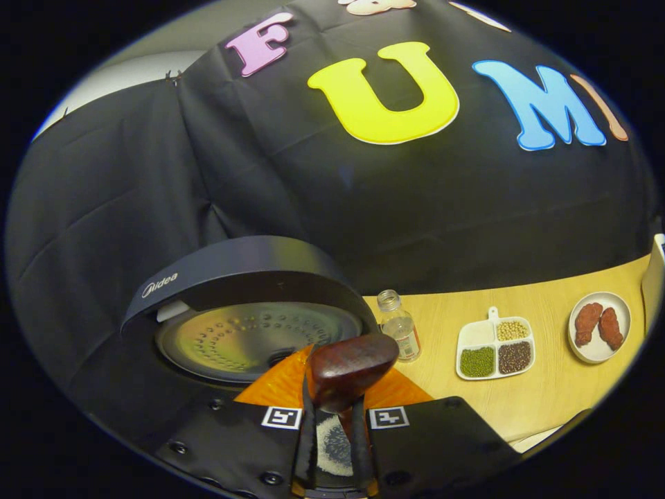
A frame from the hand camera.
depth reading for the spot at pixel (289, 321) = 6.5 in
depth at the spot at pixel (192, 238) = 25.2 in
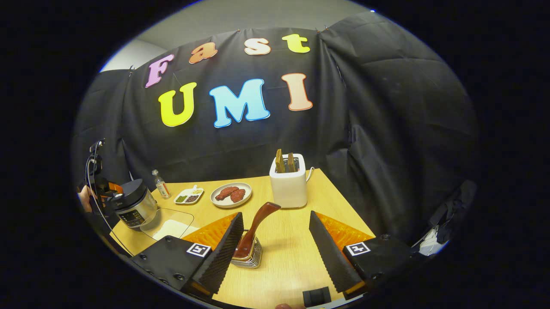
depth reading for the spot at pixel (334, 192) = 21.0 in
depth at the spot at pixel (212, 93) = 29.6 in
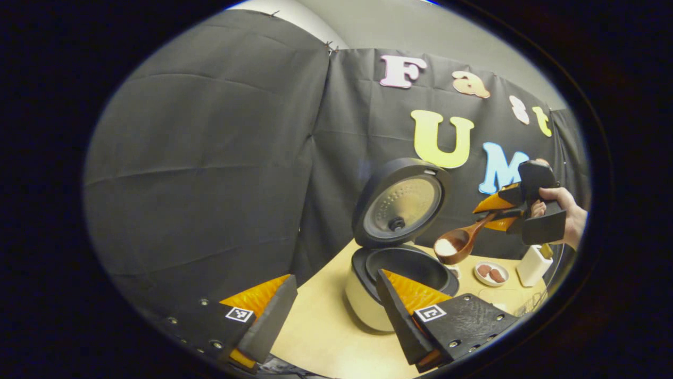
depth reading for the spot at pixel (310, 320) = 11.2 in
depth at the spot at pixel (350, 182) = 35.6 in
